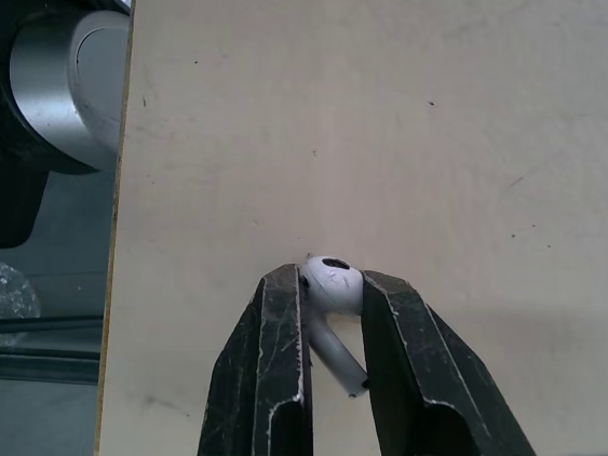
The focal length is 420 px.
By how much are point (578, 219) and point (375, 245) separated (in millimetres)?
52

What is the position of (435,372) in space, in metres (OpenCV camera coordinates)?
(0.020, 0.022, 0.064)

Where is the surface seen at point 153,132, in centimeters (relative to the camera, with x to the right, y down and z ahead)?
(-4.0, -2.6, 11.3)

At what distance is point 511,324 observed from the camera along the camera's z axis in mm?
105

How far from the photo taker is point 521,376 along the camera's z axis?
0.341 feet

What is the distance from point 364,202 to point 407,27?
1.84 inches

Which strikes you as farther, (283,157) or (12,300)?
(12,300)

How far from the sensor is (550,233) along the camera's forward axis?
10.5 cm

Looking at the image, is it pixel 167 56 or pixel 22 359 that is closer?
pixel 167 56

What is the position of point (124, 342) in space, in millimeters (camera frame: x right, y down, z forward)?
(-47, 30, 110)

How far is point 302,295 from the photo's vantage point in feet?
0.294

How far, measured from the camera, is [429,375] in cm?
6.3

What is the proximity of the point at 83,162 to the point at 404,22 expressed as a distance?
21.5 centimetres

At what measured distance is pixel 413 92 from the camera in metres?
0.109

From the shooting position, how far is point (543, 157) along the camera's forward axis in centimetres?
10.6

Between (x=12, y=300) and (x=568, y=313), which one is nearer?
(x=568, y=313)

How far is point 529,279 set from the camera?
0.105m

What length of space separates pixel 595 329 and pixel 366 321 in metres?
0.060

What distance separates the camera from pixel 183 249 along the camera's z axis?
0.111 metres

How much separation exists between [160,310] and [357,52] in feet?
0.279
